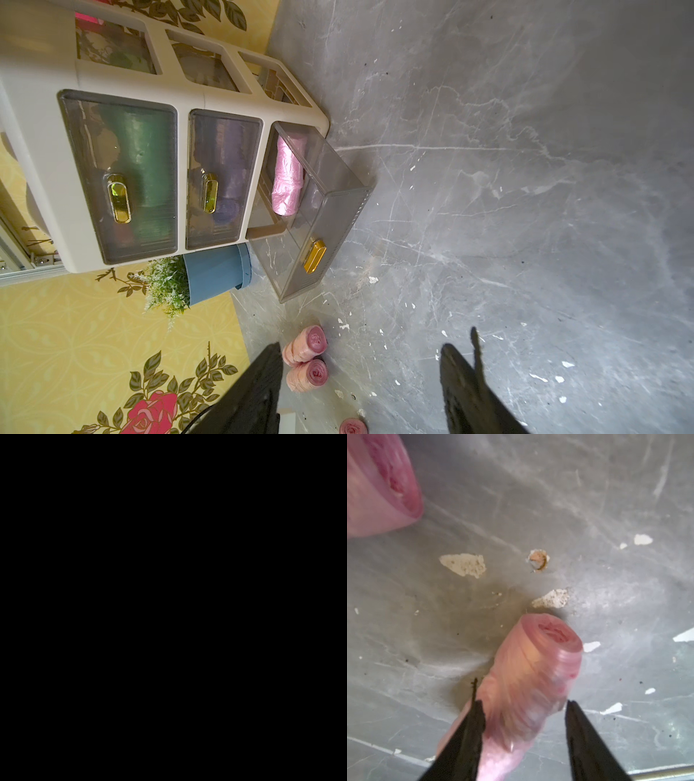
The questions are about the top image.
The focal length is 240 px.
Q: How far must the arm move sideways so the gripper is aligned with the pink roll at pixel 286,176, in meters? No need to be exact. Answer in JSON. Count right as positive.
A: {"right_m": -0.09}
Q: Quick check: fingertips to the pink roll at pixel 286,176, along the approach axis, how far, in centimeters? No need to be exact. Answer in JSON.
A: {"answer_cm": 26}
